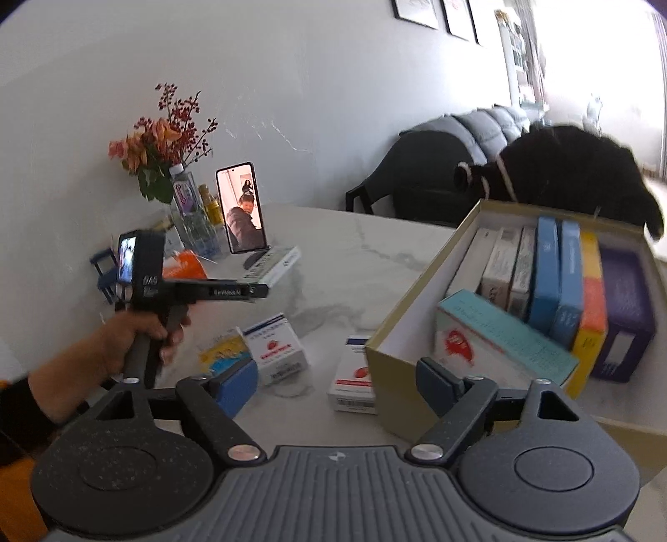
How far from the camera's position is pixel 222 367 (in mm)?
358

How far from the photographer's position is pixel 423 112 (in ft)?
4.885

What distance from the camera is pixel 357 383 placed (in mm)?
292

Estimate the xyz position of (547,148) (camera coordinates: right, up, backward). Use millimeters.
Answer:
(651, 438, -731)

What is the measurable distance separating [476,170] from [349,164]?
20.49 inches

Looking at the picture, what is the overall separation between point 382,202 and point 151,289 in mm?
1207

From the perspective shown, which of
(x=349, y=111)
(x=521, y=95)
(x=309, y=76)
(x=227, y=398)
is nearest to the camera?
(x=227, y=398)

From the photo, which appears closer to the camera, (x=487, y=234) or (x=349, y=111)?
(x=487, y=234)

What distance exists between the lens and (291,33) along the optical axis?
0.798m

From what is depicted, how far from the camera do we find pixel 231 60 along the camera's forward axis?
27.68 inches

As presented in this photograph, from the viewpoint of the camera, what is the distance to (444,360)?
0.312m

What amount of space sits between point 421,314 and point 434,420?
0.103m

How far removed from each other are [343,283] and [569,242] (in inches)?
13.21

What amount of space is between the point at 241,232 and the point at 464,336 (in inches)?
17.28

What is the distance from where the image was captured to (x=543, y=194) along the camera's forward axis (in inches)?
30.15

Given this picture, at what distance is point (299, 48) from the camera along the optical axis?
84.4cm

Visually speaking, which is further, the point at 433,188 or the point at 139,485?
the point at 433,188

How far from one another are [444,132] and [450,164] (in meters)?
0.131

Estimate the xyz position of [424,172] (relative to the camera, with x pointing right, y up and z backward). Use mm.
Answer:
(351, 472, -1162)

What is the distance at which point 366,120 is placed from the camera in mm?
1190

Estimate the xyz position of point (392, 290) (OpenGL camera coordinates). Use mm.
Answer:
(81, -1, -453)

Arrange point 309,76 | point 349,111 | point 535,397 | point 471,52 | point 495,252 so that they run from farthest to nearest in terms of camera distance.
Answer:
point 471,52, point 349,111, point 309,76, point 495,252, point 535,397
